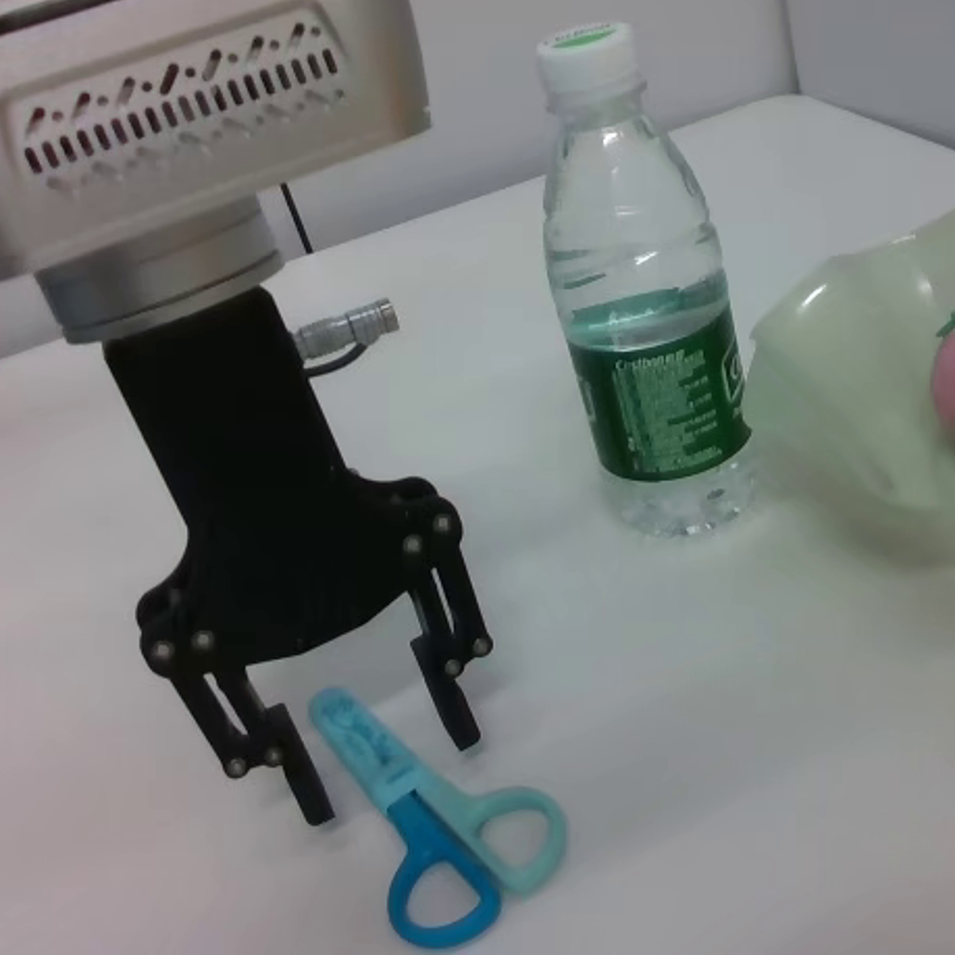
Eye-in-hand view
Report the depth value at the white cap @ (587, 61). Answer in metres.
0.384 metres
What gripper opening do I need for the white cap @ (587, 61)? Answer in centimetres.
2.9 centimetres
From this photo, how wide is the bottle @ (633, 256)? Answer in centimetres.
5.7 centimetres
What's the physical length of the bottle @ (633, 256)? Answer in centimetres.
17.7 centimetres
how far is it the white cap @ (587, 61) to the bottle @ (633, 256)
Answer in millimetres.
62 millimetres
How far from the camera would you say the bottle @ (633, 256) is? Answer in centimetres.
40.7 centimetres
